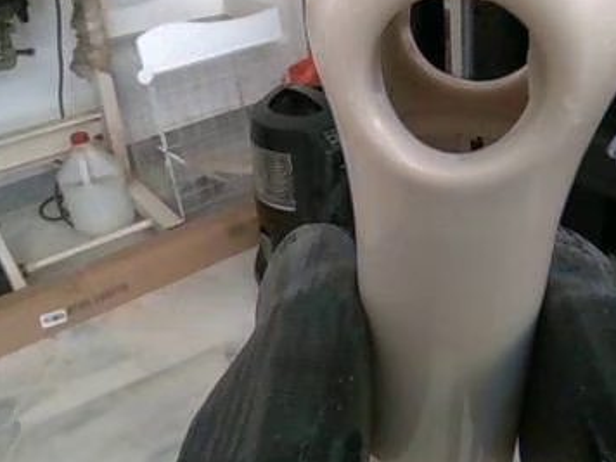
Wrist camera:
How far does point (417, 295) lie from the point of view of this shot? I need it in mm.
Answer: 71
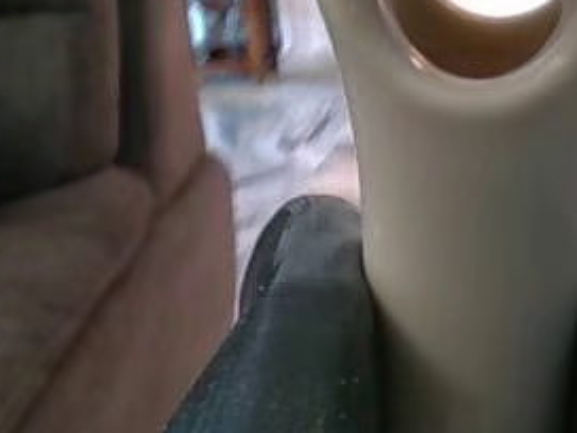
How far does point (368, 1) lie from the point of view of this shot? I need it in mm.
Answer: 64
